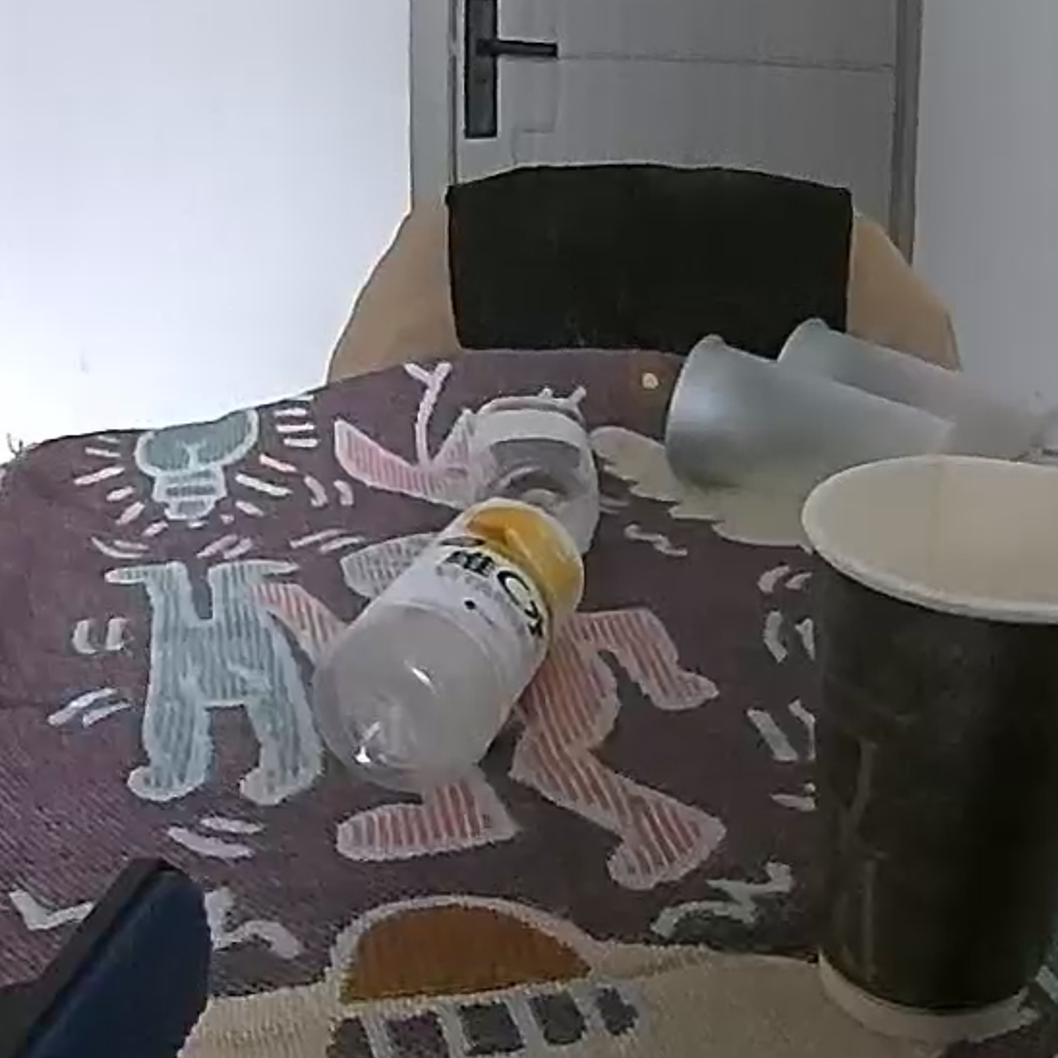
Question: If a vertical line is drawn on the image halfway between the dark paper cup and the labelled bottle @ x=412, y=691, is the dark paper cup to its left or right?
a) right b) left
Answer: a

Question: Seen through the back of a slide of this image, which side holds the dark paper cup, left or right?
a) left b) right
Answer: a

